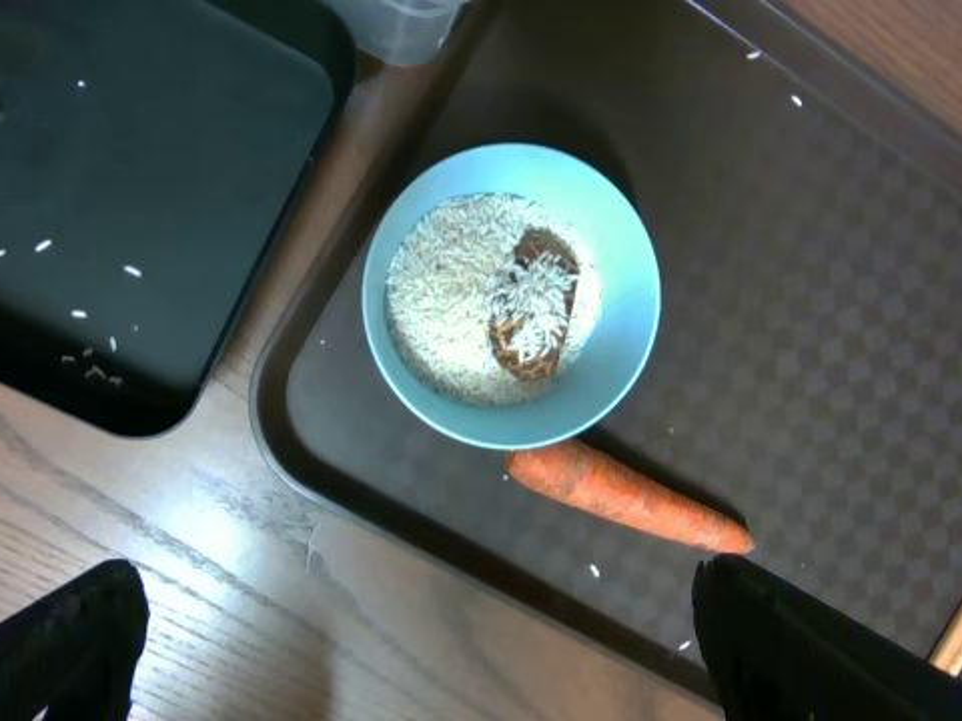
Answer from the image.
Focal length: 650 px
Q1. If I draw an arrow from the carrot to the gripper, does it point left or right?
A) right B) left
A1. B) left

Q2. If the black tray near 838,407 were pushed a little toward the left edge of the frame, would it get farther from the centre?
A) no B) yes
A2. A) no

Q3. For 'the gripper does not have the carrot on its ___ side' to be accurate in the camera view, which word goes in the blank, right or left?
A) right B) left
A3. B) left

